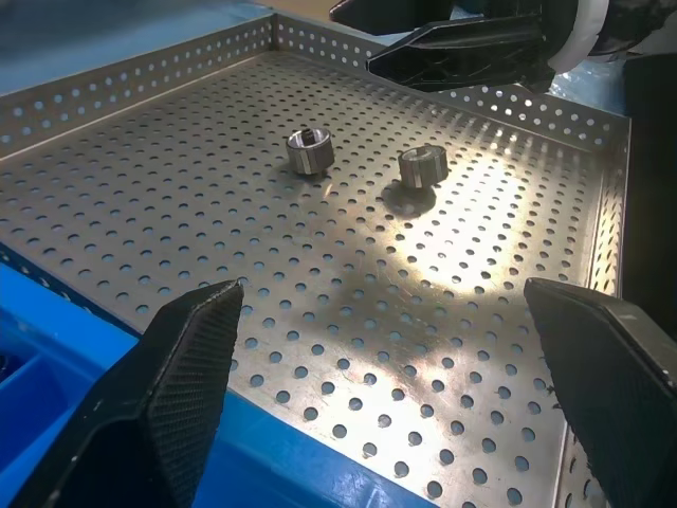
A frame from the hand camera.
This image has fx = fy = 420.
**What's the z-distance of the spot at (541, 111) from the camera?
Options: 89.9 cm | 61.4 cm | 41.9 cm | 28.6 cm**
41.9 cm

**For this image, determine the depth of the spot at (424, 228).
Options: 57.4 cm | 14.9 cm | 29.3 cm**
29.3 cm

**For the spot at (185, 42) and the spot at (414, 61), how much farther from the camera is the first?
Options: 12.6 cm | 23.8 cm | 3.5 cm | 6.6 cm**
23.8 cm

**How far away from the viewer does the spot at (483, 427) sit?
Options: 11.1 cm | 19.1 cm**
19.1 cm

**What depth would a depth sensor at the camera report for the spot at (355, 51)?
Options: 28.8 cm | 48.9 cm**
48.9 cm

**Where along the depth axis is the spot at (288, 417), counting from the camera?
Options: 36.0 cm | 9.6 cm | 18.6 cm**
18.6 cm

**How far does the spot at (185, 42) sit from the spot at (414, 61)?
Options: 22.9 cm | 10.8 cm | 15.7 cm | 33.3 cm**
33.3 cm

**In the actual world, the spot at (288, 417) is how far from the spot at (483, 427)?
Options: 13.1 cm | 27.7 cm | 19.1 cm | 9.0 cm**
9.0 cm

